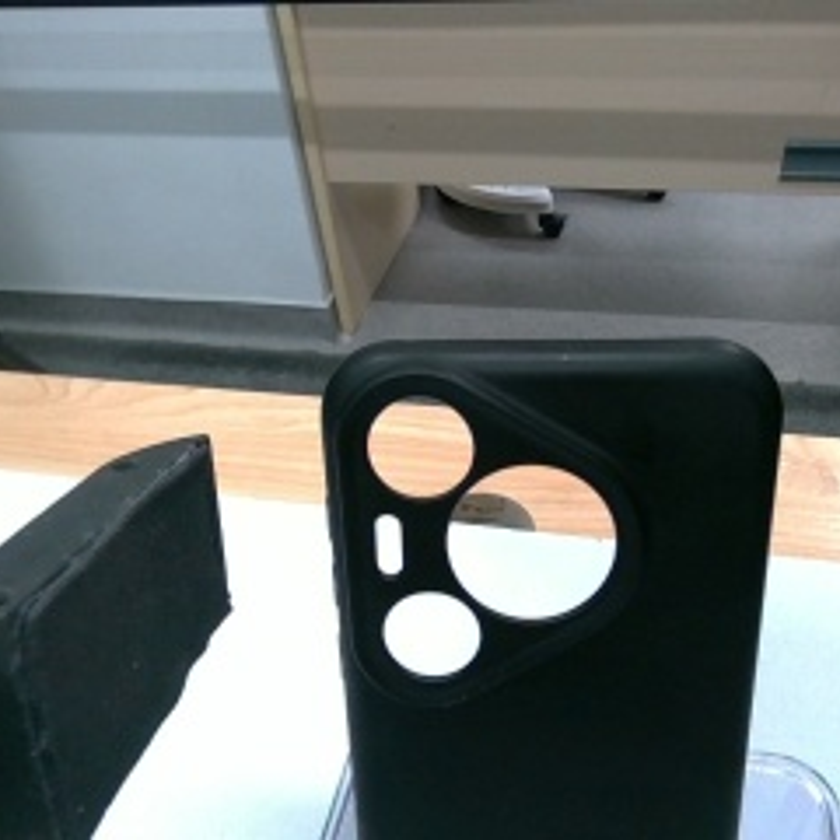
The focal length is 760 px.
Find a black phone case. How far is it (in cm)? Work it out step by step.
Position in the image: (572, 743)
Opposite edges: (337, 589), (761, 589)
Apparent span = 761 − 337 = 424 px
True span ≈ 7.4 cm
Depth = focal length × true span / apparent span = 760 × 7.4 / 424 = 13.3 cm
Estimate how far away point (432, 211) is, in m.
2.023
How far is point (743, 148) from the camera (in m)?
1.208
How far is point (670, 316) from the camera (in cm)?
159.1
